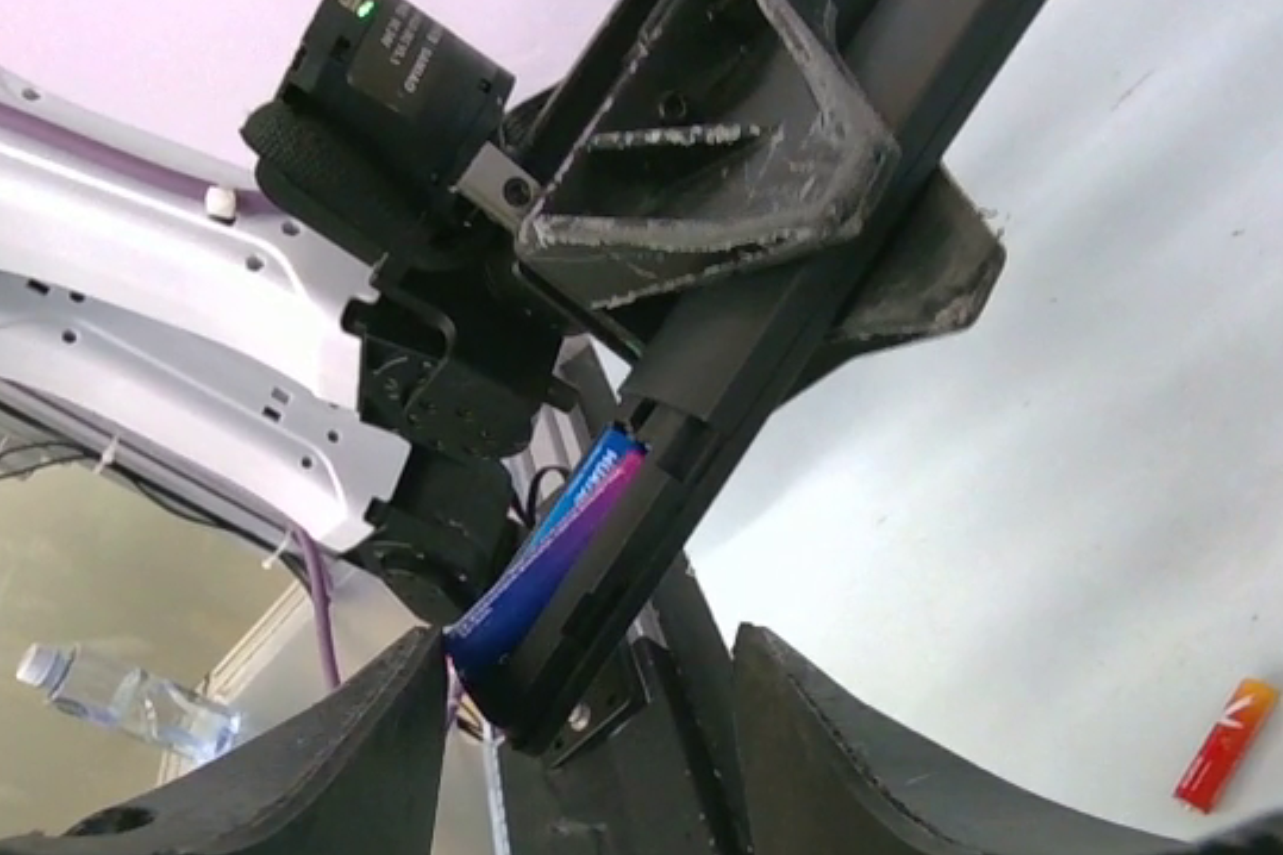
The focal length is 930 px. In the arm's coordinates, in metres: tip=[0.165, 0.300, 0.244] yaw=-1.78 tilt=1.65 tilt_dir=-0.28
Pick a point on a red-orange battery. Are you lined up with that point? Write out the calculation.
Red-orange battery: pixel (1250, 703)
Going straight down, the gripper lands at: (590, 642)
Offset right in the image ≈ 0.065 m
Offset up in the image ≈ 0.066 m, after correcting for the viewing angle (in raw pixels, the point is below the landing spot)
Image right, in the arm's axes = (cos(yaw), sin(yaw)) = (cos(-1.78), sin(-1.78)) = (-0.208, -0.978)
Image up, in the arm's axes = (-sin(yaw), cos(yaw)) = (0.978, -0.208)
Move = offset right * image right + offset up * image up = 0.065 * (-0.208, -0.978) + 0.066 * (0.978, -0.208) = (0.051, -0.077) m
New position = tip + move = (0.165, 0.300) + (0.051, -0.077) = (0.216, 0.223) m
Length of the move = sqrt(0.051^2 + (-0.077)^2) = 0.092 m
Lined up (within 0.02 m)? 0.092 >= 0.02, so no
